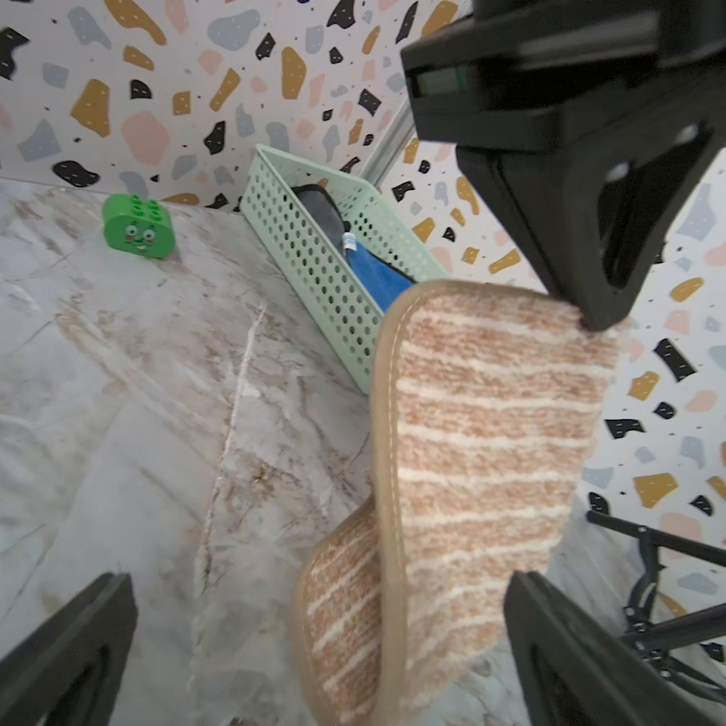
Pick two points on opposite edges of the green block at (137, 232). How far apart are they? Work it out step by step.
Physical span ≈ 4.8 cm
Opposite edges: (132, 253), (146, 200)
Span in pixels = √((146 - 132)² + (253 - 200)²) = 55 px
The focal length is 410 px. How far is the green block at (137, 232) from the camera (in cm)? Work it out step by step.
Depth = focal length · physical span / span in pixels = 410 · 4.8 / 55 = 35.8 cm
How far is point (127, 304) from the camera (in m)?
0.349
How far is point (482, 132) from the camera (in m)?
0.117
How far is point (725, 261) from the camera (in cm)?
49.0
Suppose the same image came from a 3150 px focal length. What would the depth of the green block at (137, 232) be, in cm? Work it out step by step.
Depth = focal length · physical span / span in pixels = 3150 · 4.8 / 55 = 274.9 cm
